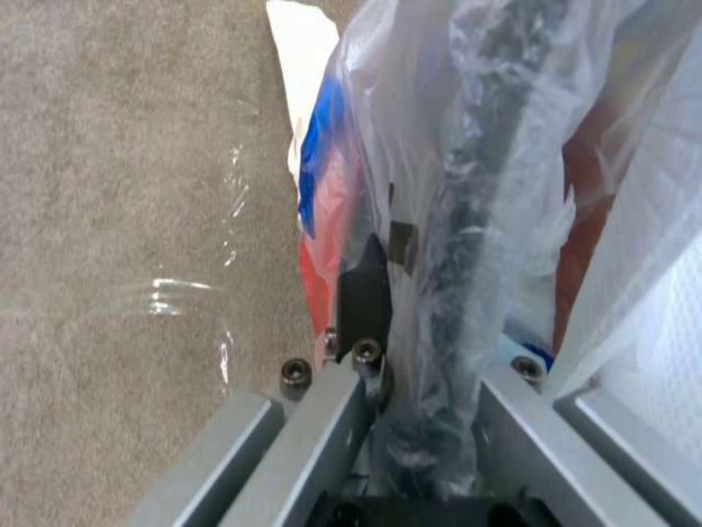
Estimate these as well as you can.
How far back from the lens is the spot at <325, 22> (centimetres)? It's 45.8 centimetres away.
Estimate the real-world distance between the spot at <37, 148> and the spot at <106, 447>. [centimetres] approx 27.0 centimetres
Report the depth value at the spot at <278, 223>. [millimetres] It's about 430 millimetres away.
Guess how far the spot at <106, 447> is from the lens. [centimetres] About 36.1 centimetres.
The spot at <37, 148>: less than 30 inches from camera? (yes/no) Yes
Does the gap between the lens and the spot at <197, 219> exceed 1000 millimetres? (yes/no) No
